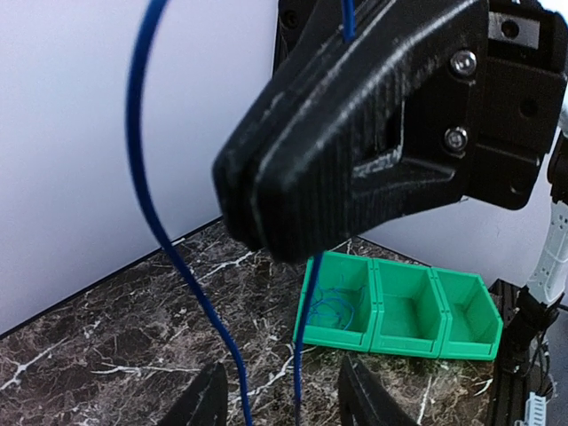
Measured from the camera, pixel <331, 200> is 4.5cm away.
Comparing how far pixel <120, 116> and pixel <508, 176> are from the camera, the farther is pixel <120, 116>.
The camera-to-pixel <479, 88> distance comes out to 6.2cm.
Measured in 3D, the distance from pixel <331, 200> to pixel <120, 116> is 55.6cm.
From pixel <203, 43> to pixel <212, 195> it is 37.4cm.
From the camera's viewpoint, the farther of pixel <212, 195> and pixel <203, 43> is pixel <212, 195>.
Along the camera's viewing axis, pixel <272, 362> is 42.5cm out.
